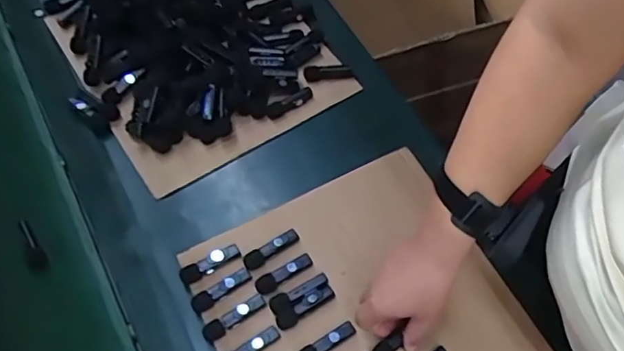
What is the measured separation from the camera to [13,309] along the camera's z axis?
0.608 m

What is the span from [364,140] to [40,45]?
0.482 m

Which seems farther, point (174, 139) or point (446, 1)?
point (446, 1)

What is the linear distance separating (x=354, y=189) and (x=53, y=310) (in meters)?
0.335

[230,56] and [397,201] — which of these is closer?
[397,201]

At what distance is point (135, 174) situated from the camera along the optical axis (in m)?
0.711

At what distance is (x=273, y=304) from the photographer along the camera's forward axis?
586 mm

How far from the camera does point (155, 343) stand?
0.585 m

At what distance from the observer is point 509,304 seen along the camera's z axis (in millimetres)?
568

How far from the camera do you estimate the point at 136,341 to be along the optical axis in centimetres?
60.5

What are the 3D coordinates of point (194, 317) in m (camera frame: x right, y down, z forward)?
(-0.118, 0.146, 0.592)

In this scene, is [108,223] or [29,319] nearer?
[29,319]

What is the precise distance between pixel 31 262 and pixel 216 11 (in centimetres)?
37.9

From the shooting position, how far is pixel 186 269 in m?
0.614

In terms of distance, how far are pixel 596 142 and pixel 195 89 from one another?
46.8 centimetres

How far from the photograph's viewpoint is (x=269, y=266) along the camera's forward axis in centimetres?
61.3

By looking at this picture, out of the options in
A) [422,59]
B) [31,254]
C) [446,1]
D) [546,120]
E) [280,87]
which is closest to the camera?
[546,120]

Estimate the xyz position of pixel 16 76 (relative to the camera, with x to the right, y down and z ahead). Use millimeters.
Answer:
(-382, -130, 809)

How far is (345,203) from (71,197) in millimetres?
324

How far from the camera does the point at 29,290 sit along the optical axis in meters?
0.631

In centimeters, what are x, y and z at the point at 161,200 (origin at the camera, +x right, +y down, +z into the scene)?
(-17.1, 3.0, 68.1)

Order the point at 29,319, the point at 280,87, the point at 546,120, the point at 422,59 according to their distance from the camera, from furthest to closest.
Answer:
the point at 422,59 > the point at 280,87 > the point at 29,319 > the point at 546,120
